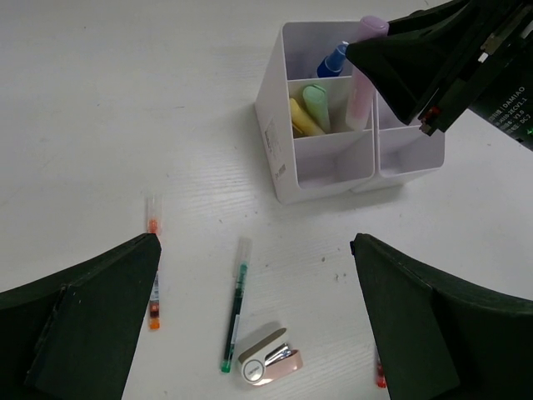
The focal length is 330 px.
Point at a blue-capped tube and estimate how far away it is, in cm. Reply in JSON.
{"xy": [333, 61], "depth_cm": 31.7}
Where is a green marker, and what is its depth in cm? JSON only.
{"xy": [316, 102], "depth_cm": 32.1}
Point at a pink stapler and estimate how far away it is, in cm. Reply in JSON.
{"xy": [268, 361], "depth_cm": 32.7}
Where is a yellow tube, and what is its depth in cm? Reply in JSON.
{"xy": [304, 119], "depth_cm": 33.3}
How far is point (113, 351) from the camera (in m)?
0.107
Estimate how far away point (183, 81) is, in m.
0.401
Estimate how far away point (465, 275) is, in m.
0.439
